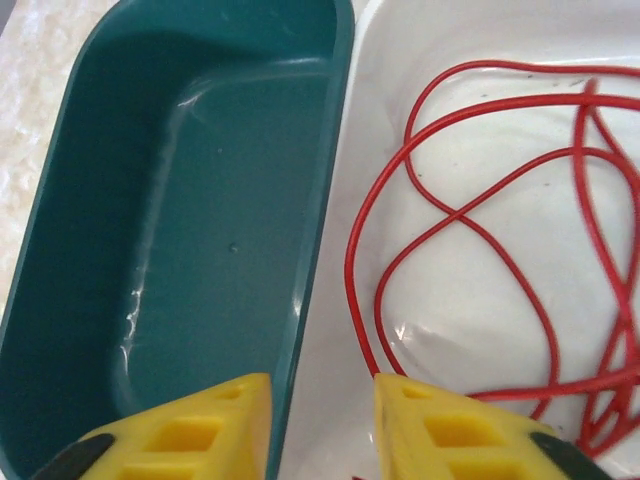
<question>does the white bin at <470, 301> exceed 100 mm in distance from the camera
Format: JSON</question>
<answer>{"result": true}</answer>
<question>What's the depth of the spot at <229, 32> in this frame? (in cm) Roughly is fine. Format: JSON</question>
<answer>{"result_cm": 21}</answer>
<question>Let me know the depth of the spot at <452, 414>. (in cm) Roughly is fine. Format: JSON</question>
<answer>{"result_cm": 7}</answer>
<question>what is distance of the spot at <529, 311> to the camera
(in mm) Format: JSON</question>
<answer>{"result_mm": 160}</answer>
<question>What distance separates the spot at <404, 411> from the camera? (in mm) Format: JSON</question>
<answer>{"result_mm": 72}</answer>
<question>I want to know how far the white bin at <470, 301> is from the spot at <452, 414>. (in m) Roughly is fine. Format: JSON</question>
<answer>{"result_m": 0.11}</answer>
